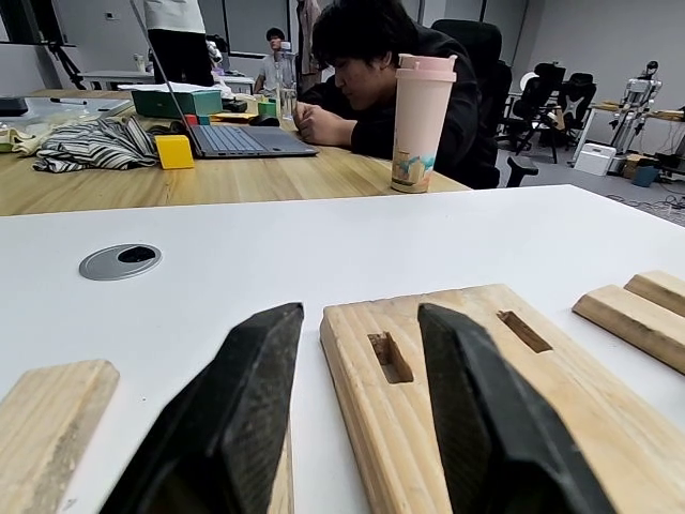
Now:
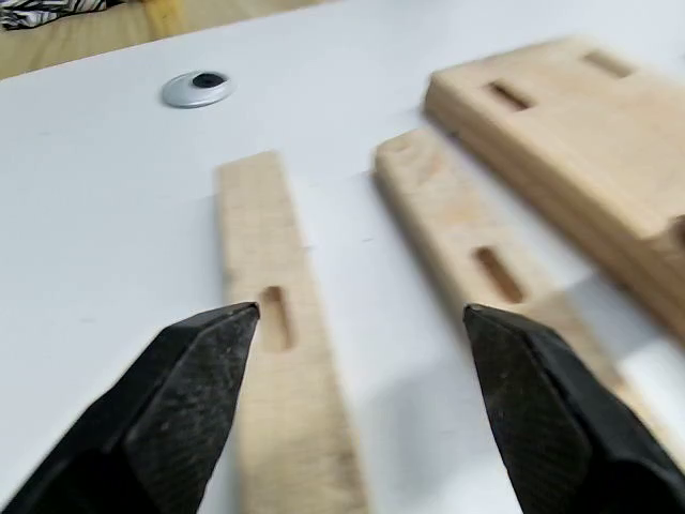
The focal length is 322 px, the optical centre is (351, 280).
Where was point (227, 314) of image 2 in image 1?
on the gripper
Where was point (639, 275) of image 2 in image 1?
out of view
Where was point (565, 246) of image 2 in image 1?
out of view
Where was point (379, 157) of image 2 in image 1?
hidden
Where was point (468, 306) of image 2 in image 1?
on the gripper
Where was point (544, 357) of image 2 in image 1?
on the gripper
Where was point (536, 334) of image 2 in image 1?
on the gripper
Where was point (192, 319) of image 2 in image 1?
on the gripper
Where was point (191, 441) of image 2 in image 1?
on the gripper
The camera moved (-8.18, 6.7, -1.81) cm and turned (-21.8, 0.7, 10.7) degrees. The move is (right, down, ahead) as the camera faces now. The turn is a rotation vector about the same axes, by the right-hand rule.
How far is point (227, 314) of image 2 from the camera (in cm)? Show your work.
Match in image 1: it moves with the camera, so can't triangulate
Depth: about 8.1 cm
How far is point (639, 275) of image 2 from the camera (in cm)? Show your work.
Match in image 1: out of view, so can't triangulate
Depth: about 14.7 cm
